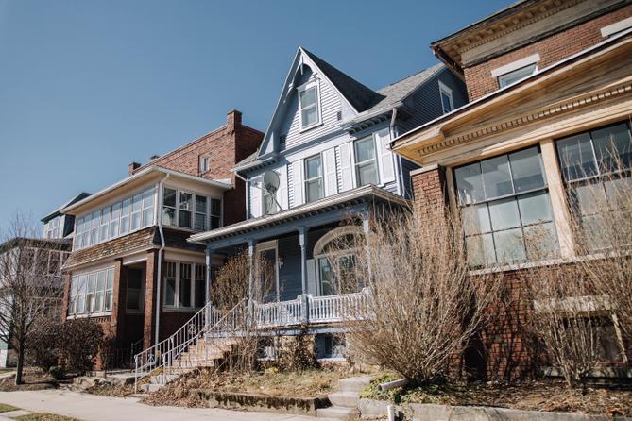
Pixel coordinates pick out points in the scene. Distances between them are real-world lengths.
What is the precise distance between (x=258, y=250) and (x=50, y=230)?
1004 inches

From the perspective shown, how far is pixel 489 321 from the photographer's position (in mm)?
7781

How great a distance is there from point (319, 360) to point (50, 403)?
7.15 meters

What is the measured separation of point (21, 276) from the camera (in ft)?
56.9

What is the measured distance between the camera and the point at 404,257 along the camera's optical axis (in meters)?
7.68

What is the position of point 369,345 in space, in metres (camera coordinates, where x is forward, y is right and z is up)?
(7.39, 0.86, -2.16)

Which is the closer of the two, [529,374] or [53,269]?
[529,374]

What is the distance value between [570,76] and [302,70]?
1232cm

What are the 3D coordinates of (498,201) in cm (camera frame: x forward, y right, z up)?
(857, 339, 17)

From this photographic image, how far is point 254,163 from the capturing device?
63.6 feet

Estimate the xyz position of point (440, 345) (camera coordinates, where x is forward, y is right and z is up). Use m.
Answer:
(7.15, 1.93, -2.09)

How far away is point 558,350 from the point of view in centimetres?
640

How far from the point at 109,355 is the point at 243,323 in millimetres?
8590

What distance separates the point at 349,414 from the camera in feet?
25.0

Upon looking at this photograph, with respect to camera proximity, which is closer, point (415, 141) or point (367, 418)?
point (367, 418)

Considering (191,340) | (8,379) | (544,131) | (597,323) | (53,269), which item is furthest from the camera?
(53,269)

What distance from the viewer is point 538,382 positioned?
715 centimetres

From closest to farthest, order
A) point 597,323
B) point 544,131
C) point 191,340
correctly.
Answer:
point 597,323, point 544,131, point 191,340

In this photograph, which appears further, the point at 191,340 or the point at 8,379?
the point at 8,379

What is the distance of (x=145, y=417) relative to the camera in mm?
9211

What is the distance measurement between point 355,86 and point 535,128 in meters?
11.5

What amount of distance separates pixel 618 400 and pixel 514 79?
8631 millimetres

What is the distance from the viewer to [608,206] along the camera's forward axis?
6172mm
